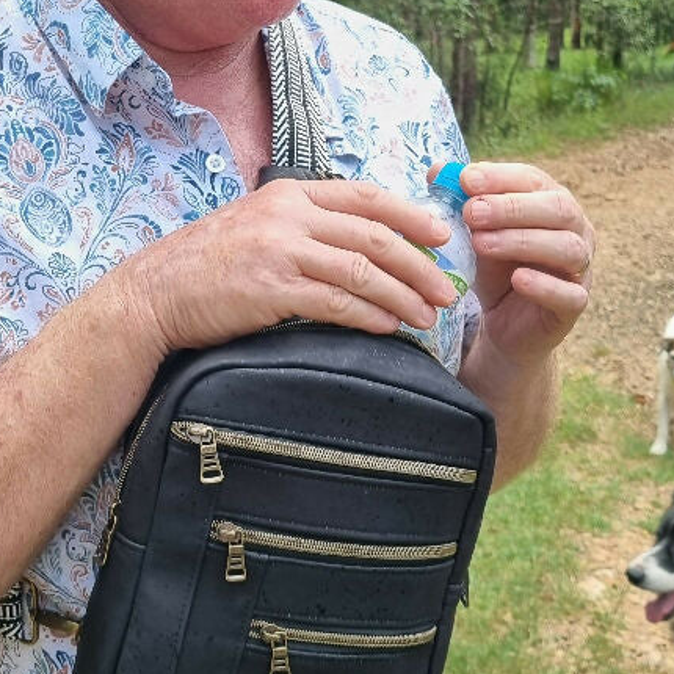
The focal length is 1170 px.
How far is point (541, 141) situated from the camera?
1493cm

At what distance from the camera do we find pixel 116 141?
1247 mm

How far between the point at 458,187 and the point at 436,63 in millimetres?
14989

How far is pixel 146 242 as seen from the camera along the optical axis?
122 cm

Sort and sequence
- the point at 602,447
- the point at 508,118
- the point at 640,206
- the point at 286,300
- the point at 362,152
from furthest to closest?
the point at 508,118 → the point at 640,206 → the point at 602,447 → the point at 362,152 → the point at 286,300

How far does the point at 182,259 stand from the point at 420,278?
21 cm

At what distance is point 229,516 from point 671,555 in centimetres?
323

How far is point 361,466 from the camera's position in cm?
104

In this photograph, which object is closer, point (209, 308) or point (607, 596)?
point (209, 308)

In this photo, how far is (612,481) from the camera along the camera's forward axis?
658 centimetres

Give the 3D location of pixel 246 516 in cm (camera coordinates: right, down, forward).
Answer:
(-8, 15, 103)

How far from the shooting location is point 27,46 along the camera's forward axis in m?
1.23

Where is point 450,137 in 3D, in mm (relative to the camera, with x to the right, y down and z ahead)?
(157, -277, 1608)

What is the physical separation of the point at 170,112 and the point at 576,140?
14.4 metres

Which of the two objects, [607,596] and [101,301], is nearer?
[101,301]

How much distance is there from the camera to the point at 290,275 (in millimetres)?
1002

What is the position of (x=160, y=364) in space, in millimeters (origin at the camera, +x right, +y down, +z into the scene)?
(-155, 23, 1034)

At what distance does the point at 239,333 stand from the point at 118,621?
27cm

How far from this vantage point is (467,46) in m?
14.8

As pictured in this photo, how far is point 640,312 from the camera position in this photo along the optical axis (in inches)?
365

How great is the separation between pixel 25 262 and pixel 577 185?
1213 centimetres

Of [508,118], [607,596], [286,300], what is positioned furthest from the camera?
[508,118]

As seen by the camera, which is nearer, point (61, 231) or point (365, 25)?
point (61, 231)
